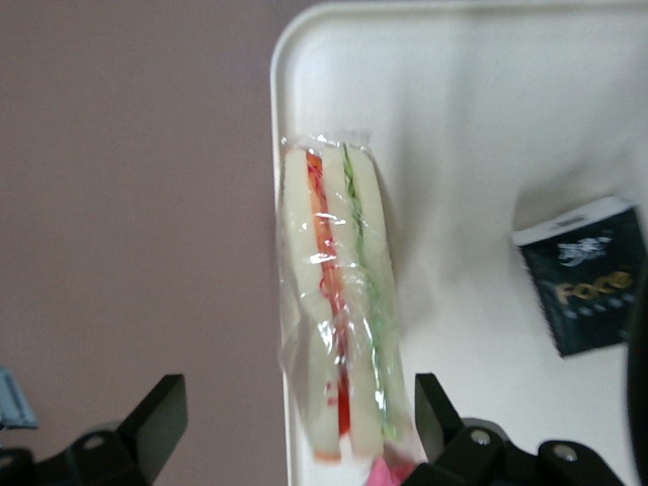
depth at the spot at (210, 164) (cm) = 23.6
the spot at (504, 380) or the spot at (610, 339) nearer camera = spot at (610, 339)
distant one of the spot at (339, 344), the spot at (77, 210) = spot at (77, 210)
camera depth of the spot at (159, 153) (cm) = 24.0
